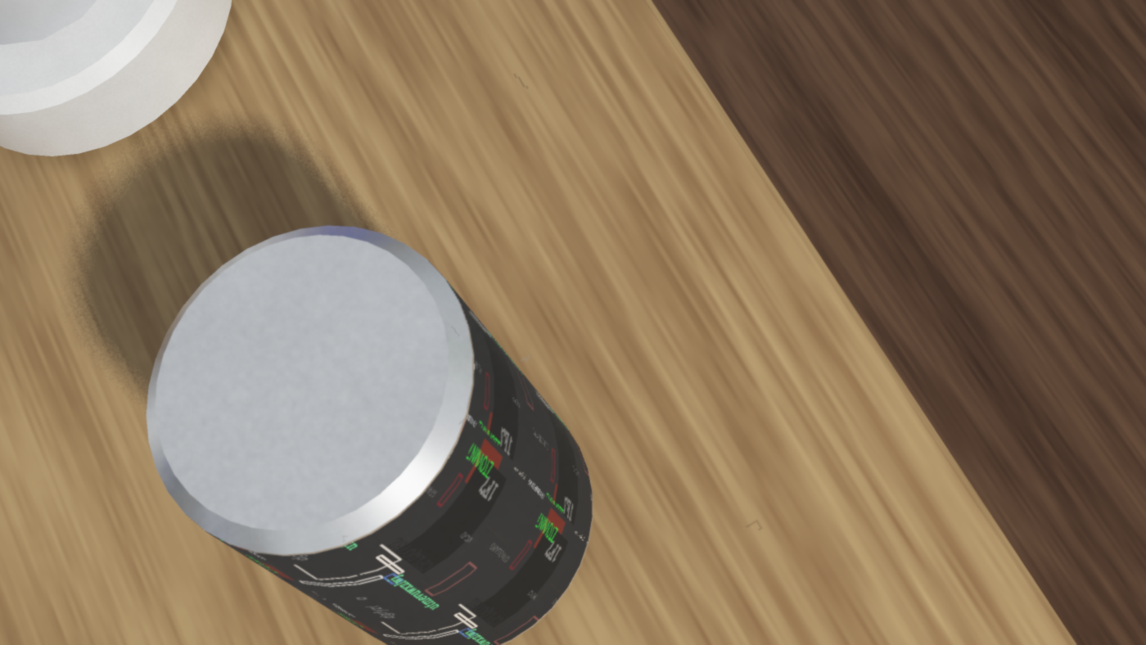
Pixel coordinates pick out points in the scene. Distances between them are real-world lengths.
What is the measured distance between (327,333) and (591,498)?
0.109m

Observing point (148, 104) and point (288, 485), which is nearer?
point (288, 485)

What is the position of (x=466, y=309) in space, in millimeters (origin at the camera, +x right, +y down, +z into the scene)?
(-23, -3, 414)

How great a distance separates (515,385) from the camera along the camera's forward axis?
0.438 m

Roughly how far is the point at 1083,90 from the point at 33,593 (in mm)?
831

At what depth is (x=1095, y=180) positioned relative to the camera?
1.166 meters

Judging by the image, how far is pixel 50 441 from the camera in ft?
1.798

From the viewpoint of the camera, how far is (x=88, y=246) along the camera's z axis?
0.569m

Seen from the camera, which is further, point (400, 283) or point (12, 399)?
point (12, 399)

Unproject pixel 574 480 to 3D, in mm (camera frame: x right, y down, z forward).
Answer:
(0, 39, 478)

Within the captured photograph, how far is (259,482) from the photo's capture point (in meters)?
0.402

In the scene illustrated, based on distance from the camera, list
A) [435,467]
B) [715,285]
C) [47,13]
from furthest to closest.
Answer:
[47,13], [715,285], [435,467]

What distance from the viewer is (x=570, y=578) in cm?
48.6

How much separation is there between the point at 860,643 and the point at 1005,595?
1.43 inches

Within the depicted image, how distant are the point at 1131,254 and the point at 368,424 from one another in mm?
833

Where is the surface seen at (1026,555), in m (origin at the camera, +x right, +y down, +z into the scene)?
(0.255, 0.131, 1.095)

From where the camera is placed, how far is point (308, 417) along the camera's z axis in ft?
1.328

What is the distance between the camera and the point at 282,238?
0.424 metres

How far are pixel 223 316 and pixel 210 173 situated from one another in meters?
0.157

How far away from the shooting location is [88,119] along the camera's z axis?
1.845 ft

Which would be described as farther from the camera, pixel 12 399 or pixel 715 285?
pixel 12 399

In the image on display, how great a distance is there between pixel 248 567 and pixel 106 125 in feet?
0.464

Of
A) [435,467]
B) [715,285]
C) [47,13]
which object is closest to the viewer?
[435,467]
